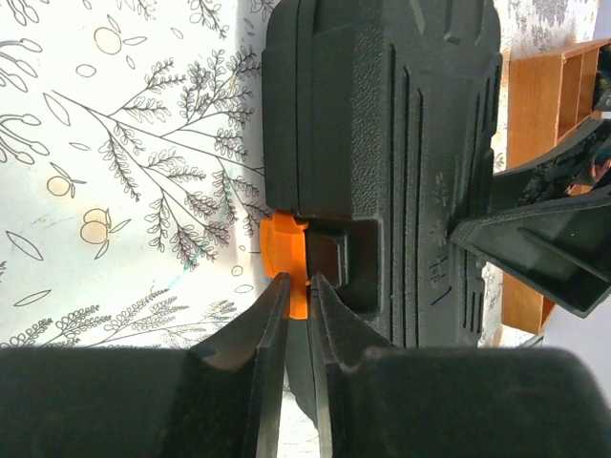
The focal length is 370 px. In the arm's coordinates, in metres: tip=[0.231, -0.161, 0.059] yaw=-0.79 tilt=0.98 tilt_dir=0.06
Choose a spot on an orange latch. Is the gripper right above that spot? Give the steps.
Orange latch: pixel (283, 238)
Where the gripper would land: (230, 257)
Error right in the image ≈ 0.009 m
Error up in the image ≈ 0.012 m
Image right, in the arm's axes = (cos(yaw), sin(yaw)) = (cos(-0.79), sin(-0.79)) = (0.704, -0.710)
Image up, in the arm's axes = (-sin(yaw), cos(yaw)) = (0.710, 0.704)
Move = error right · image right + error up · image up = 0.009 · (0.704, -0.710) + 0.012 · (0.710, 0.704) = (0.015, 0.002) m
Goal = tip + move = (0.231, -0.161) + (0.015, 0.002) = (0.246, -0.159) m
Distance to move = √(0.015² + 0.002²) = 0.015 m
Lined up (within 0.02 m)? 0.015 < 0.02, so yes
